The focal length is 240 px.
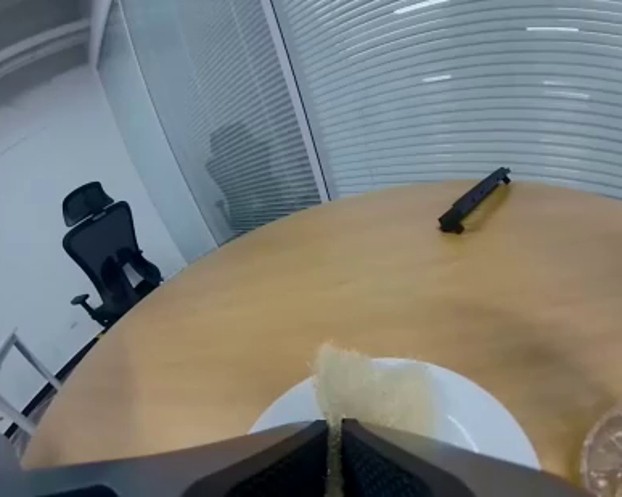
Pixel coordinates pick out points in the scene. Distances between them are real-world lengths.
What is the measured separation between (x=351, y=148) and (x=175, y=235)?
2236 mm

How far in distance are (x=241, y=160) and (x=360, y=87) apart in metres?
0.63

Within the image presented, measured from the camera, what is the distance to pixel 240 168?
1088 millimetres

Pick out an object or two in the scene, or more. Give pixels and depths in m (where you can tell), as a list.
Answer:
- pale yellow sponge (373, 386)
- plate (492, 423): 0.077 m

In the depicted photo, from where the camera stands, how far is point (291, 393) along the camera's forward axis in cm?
13.3

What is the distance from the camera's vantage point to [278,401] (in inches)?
5.12

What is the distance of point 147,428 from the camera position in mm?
152

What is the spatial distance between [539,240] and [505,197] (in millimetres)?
165

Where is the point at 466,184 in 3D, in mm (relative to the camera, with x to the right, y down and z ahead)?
(315, -146, 451)

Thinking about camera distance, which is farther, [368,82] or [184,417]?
[368,82]

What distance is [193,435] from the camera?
0.448 ft

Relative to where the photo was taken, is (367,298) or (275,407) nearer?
(275,407)

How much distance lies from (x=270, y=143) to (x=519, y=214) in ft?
2.68

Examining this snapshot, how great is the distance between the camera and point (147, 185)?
87.33 inches

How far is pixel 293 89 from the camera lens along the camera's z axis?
0.69 m

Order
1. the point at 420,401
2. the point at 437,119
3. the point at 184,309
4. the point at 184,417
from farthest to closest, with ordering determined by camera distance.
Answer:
the point at 437,119
the point at 184,309
the point at 184,417
the point at 420,401

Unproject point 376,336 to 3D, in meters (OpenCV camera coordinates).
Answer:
(0.049, 0.066, 0.169)

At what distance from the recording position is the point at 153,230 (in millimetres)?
2430
